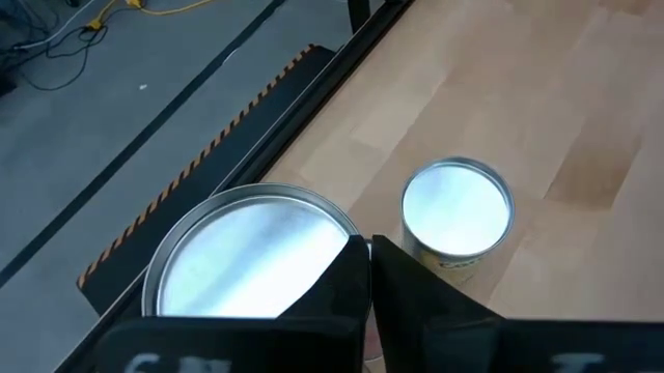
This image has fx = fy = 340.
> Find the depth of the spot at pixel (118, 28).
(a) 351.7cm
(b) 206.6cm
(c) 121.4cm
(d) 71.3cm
b
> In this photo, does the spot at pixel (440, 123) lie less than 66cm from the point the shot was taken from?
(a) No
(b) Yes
b
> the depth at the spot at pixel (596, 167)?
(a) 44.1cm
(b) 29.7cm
b
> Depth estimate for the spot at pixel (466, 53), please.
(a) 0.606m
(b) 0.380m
b
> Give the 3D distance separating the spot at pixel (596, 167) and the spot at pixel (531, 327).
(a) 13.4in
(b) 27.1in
a
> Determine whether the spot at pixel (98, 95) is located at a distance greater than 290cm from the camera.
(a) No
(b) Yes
a
